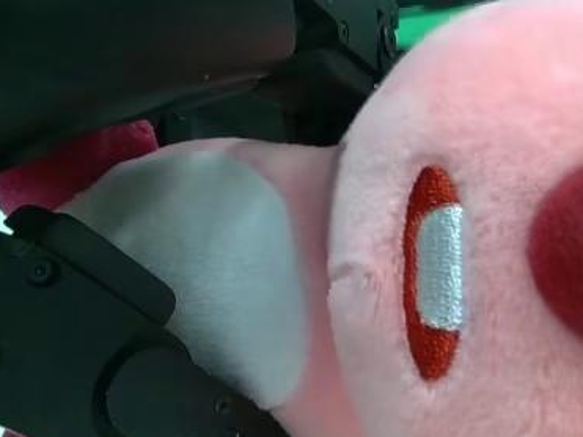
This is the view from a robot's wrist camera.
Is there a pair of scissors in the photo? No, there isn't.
I want to know how far the doll at x=550, y=323 is from the camera. Spell it out. sixty-nine millimetres
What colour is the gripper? The gripper is black.
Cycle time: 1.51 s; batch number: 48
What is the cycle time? The cycle time is 1.51 s.
Depth estimate for the spot at pixel x=374, y=36, please. Spell it out. one hundred thirty-three millimetres
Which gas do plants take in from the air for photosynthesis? Plants take in carbon dioxide for photosynthesis.
Verify: the spot at pixel x=189, y=349 has smaller depth from the camera than the spot at pixel x=348, y=21. yep
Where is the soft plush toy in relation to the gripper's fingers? Between the gripper's fingers
